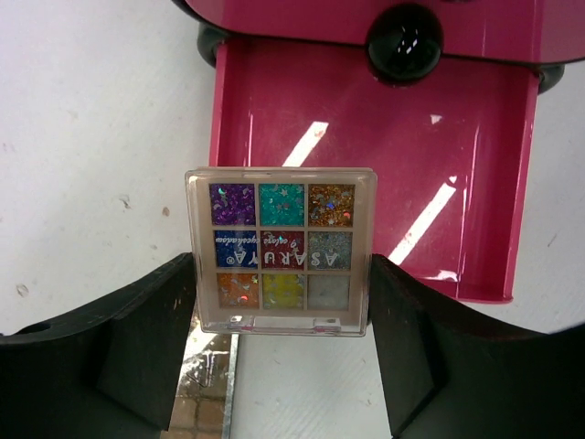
- How much is the distance from the pink drawer at x=457, y=183 to the round black knob at x=404, y=41?
A. 25.3 centimeters
B. 11.7 centimeters
C. 119.4 centimeters
D. 55.0 centimeters
- B
- I want to know how far point x=76, y=384 is from the square glitter palette at x=281, y=251.
A. 4.9 centimeters
B. 8.5 centimeters
C. 14.7 centimeters
- B
- Say the depth of the pink drawer at x=457, y=183.
A. 22.1 centimeters
B. 39.9 centimeters
C. 72.0 centimeters
D. 129.9 centimeters
- A
- Which sits closer to the camera, point x=335, y=91 or the square glitter palette at x=281, y=251, in this frame?
A. the square glitter palette at x=281, y=251
B. point x=335, y=91
- A
- Distance, point x=90, y=262 to point x=90, y=247, in cm?
- 1.0 centimeters
- How much distance lies between point x=335, y=91 and point x=456, y=358, point to point?
A. 11.2 centimeters
B. 18.7 centimeters
- B
- If I drew a straight line from point x=84, y=281 to point x=507, y=296, how long would it be?
A. 117.4 centimeters
B. 54.8 centimeters
C. 25.6 centimeters
- C
- How do the round black knob at x=404, y=41 and point x=507, y=296 compare, which is closer to the camera?
A. point x=507, y=296
B. the round black knob at x=404, y=41
- B
